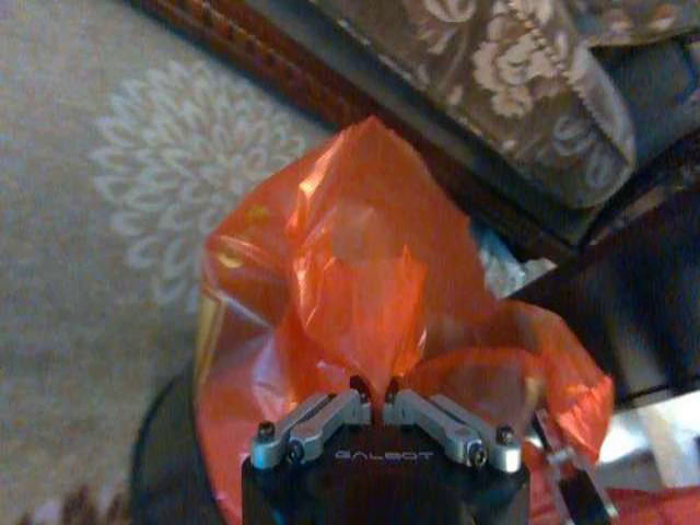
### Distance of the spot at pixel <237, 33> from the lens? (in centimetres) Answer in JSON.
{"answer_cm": 64.0}

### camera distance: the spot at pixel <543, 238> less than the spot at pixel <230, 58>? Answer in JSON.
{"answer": false}

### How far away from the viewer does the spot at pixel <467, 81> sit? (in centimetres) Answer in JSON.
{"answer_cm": 66.1}

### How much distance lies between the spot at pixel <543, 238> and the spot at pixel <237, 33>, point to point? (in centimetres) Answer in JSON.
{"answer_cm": 105.6}

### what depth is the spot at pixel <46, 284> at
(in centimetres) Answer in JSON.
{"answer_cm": 44.5}

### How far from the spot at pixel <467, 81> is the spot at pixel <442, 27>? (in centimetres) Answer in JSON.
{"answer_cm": 10.1}

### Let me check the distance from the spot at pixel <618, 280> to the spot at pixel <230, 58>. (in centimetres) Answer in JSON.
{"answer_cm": 72.5}

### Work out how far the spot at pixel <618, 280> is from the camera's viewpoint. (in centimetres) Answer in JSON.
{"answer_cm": 55.2}

